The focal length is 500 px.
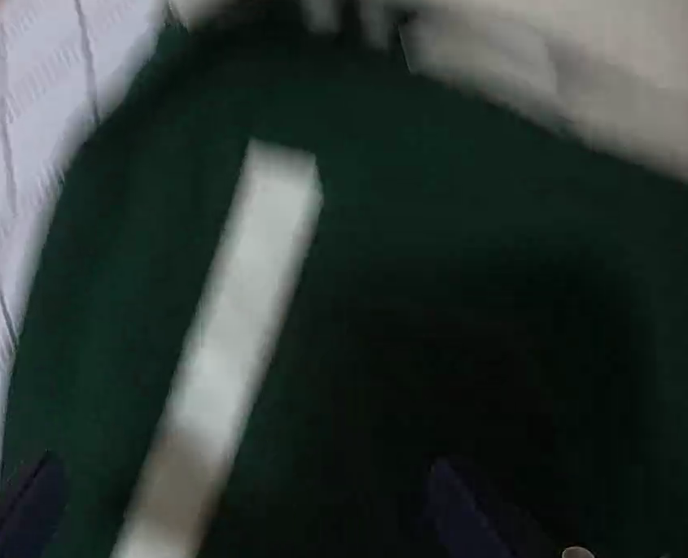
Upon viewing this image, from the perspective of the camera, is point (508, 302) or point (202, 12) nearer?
point (508, 302)

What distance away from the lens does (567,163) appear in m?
0.164

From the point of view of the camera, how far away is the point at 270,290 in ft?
0.518

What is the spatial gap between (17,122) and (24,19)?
0.076 meters

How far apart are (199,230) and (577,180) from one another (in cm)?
13.6

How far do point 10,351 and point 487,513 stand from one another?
17.7cm

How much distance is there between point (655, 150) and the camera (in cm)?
16.4

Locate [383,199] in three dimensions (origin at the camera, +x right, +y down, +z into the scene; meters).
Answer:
(0.014, -0.026, 0.165)

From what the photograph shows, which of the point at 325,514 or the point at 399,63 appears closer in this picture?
the point at 325,514

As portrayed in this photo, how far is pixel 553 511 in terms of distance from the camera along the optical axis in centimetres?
13.4

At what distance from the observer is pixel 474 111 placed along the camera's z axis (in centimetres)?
17.1

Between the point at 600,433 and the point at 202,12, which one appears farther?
the point at 202,12

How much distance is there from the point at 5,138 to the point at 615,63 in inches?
10.80

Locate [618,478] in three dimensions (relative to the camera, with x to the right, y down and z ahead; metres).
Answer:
(0.094, 0.062, 0.136)

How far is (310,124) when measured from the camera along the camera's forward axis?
0.172 meters

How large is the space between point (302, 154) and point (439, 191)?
0.159 feet

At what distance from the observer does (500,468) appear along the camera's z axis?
139mm

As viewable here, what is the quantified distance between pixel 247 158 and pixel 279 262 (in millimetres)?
41

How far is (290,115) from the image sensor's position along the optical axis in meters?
0.173

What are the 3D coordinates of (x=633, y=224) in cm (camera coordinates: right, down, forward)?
(10.6, -2.1, 15.7)

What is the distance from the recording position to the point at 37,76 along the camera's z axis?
7.62 inches
